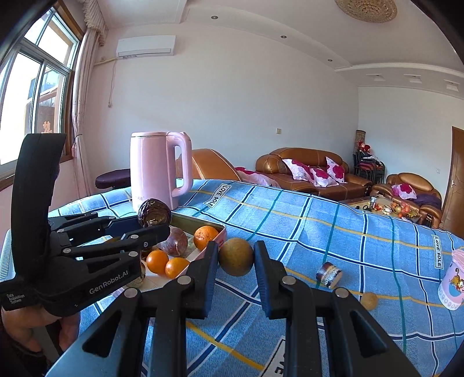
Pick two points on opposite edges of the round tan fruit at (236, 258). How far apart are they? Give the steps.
Real size ≈ 2.6 cm
Opposite edges: (236, 237), (236, 276)
Size in pixels = 276 − 237 = 39 px
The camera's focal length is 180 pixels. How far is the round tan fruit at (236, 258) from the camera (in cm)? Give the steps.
Distance = focal length × real size ÷ size in pixels = 180 × 2.6 ÷ 39 = 12.0 cm
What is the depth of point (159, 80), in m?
1.782
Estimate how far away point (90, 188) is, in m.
1.628
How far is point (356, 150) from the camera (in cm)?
321.4
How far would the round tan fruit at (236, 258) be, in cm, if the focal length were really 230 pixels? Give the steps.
Distance = focal length × real size ÷ size in pixels = 230 × 2.6 ÷ 39 = 15.3 cm
